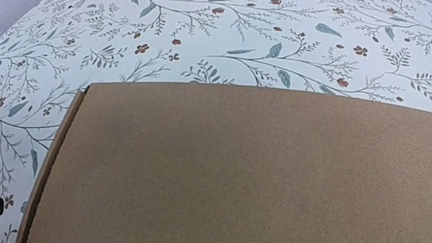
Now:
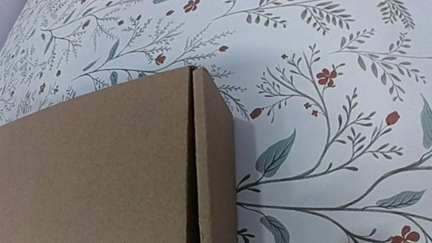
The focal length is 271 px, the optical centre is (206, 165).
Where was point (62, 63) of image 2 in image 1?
[181, 34]
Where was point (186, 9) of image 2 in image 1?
[356, 52]
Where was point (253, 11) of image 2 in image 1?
[414, 80]
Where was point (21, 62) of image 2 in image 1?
[89, 14]
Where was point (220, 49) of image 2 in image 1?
[397, 98]
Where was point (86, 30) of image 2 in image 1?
[220, 16]
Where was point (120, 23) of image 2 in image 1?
[276, 29]
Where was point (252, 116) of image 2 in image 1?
hidden
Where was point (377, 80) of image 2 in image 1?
out of view
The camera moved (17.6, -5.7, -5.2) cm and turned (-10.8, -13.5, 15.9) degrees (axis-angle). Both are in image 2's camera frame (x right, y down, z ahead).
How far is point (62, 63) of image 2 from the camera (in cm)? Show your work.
Match in image 1: (181, 34)
Lens distortion: too large to triangulate
Estimated depth ≈ 30.1 cm
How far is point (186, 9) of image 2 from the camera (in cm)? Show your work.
Match in image 1: (356, 52)
Lens distortion: too large to triangulate
Estimated depth ≈ 21.8 cm
